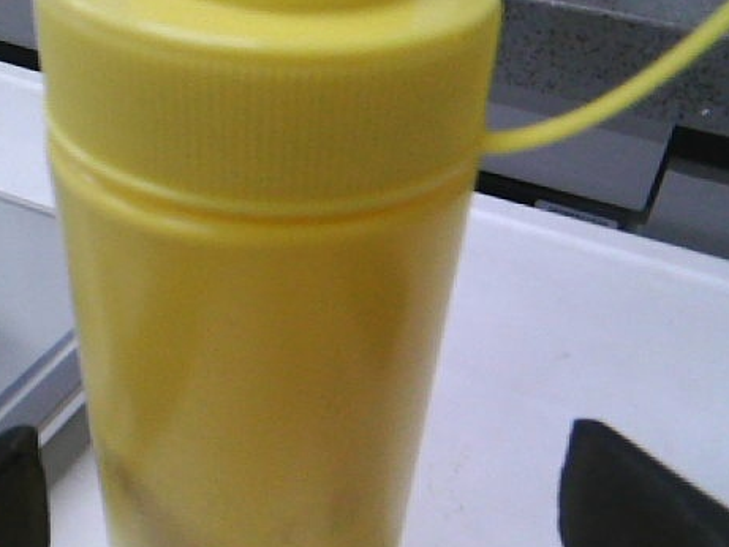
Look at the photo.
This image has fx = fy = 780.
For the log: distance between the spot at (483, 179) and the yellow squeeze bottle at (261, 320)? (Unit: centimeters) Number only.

31.3

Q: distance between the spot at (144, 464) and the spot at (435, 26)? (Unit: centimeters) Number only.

7.8

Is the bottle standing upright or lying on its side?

Standing upright

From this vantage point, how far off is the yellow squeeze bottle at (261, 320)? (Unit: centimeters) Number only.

9.8

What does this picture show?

A close-up of a yellow plastic bottle with a ridged cap on a white surface, with dark gripper tips at the lower edges and a speckled grey slab behind it.

